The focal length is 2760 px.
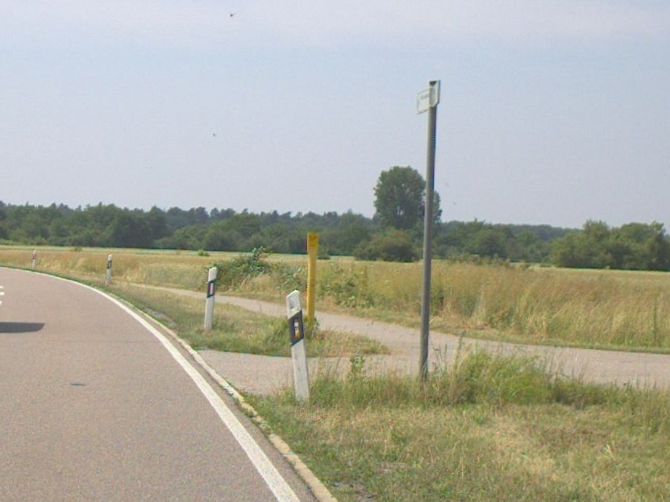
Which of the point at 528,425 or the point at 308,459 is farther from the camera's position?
the point at 528,425

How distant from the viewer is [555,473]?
710 inches

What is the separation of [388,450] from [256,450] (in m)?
0.96

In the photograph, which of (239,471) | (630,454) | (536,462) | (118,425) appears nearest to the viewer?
(239,471)

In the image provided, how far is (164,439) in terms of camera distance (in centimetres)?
2055

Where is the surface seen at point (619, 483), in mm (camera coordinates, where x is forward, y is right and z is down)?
(17978, 1838, 1497)

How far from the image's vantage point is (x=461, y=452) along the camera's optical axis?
19665 millimetres

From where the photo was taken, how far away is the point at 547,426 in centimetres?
2270

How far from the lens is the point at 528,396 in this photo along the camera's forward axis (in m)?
25.8

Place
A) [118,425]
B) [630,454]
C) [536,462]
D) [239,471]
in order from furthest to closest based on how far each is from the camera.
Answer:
[118,425]
[630,454]
[536,462]
[239,471]

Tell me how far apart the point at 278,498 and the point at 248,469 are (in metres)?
1.87

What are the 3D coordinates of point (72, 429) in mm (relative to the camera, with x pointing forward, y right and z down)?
(21277, -2031, 1370)

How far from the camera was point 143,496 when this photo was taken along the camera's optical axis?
16048 mm

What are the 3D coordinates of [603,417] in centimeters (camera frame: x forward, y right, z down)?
(2365, 228, 141)

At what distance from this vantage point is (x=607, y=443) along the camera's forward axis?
828 inches

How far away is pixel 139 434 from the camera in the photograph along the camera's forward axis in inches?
822

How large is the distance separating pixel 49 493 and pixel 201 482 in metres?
1.21

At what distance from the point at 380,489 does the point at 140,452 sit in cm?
270

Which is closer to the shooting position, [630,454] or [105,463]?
[105,463]

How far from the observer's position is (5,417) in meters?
22.7

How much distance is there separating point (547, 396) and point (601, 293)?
89.2ft

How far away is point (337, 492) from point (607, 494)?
5.33 ft
